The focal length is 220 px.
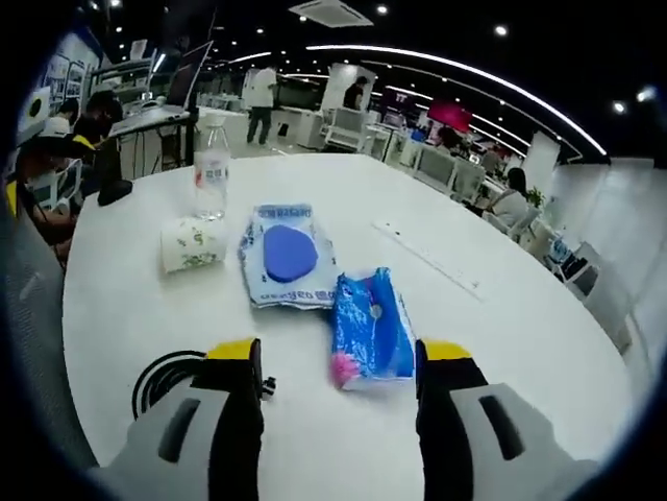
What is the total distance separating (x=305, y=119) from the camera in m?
3.81

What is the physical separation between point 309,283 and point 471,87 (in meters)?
5.77

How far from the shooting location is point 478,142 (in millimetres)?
4472

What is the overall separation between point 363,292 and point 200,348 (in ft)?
0.61

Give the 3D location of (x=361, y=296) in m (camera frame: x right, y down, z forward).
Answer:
(0.027, 0.057, 0.245)

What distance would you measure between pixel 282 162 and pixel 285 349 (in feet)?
1.99

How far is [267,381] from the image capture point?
6.07 inches

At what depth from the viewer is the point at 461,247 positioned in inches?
19.57

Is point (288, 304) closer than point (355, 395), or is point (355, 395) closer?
point (355, 395)

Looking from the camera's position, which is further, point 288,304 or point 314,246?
point 314,246

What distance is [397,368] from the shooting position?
0.566 ft

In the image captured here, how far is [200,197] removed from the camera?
292mm

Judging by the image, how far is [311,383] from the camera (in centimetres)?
17.5

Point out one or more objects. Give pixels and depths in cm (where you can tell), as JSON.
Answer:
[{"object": "blue wipes pack", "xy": [369, 328], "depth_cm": 21.8}, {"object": "paper cup", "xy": [193, 242], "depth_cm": 21.2}, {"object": "round white table", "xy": [542, 344]}]

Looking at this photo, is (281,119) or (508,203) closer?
(508,203)

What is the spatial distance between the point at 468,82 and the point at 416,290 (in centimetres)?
566.6

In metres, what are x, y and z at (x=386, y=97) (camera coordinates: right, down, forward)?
(0.828, -2.547, 3.086)

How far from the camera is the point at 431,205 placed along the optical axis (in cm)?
70.4
